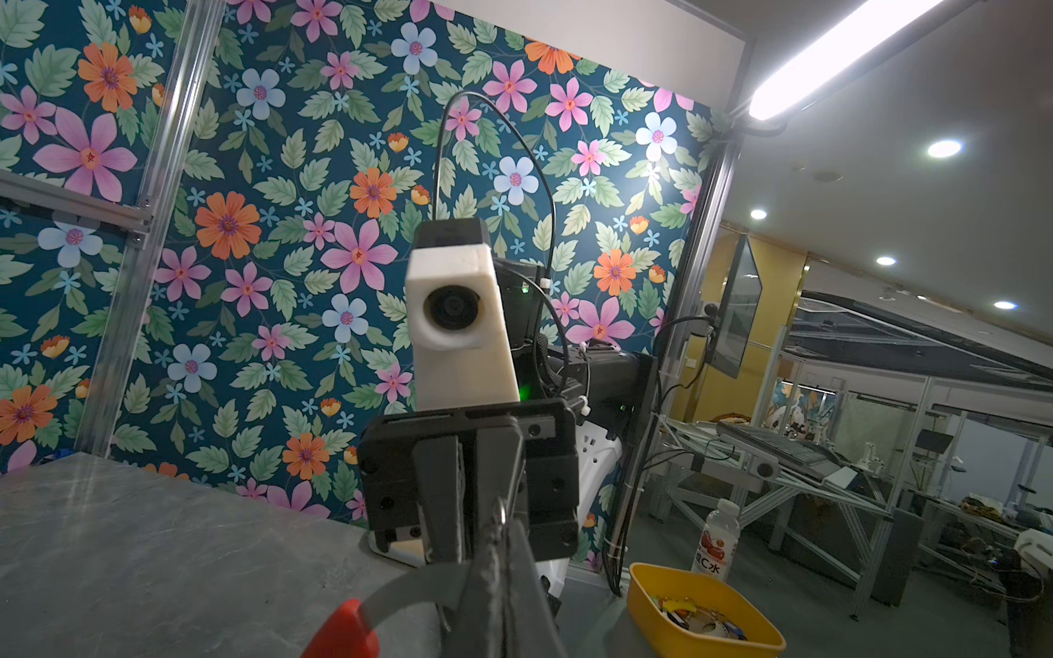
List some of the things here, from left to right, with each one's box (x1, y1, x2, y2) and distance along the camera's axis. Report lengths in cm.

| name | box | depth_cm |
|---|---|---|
| yellow plastic bin | [627, 563, 786, 658] | 56.7 |
| plastic bottle | [692, 498, 740, 582] | 77.3 |
| black flat monitor | [706, 235, 762, 378] | 66.3 |

